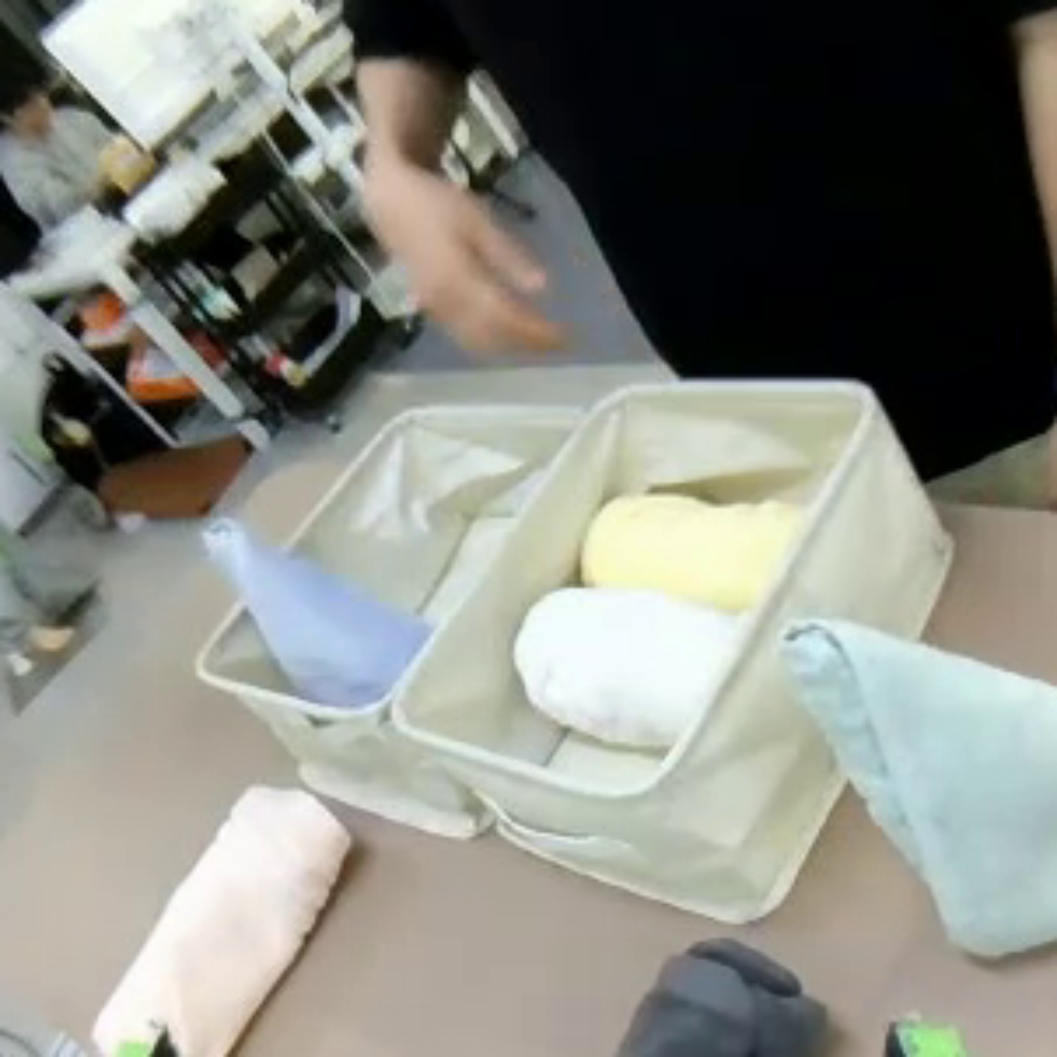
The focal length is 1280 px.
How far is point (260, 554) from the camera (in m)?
0.86
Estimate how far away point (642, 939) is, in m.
0.72
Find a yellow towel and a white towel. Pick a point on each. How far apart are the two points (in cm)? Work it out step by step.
Yellow towel: pixel (673, 544), depth ≈ 77.7 cm
White towel: pixel (232, 929), depth ≈ 82.7 cm
Gap across the image ≈ 38.1 cm
Depth gap = 82.7 - 77.7 = 5.0 cm
Distance = sqrt(gap across the image^2 + depth gap^2) = sqrt(38.1^2 + 5.0^2) = 38.4 cm
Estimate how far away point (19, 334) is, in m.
4.15
